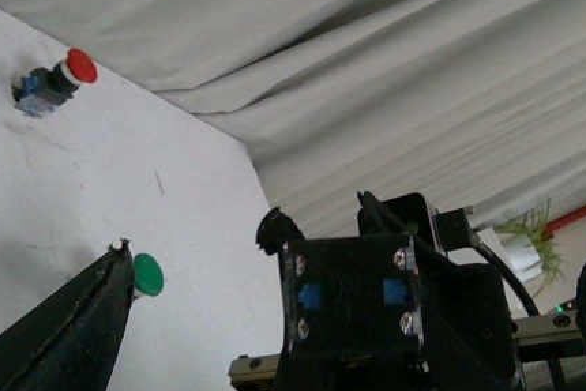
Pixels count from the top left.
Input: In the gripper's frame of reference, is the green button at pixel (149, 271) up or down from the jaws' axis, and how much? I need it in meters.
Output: For the arm to point straight at the green button at pixel (149, 271), its up/down shift in gripper coordinates is 0.258 m down.
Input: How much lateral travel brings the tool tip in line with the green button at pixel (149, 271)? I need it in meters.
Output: For the fingers to line up with the green button at pixel (149, 271), the hand should shift 0.135 m to the left.
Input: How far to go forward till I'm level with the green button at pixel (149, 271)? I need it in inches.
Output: To be level with the green button at pixel (149, 271), the gripper must still advance 10.5 in.
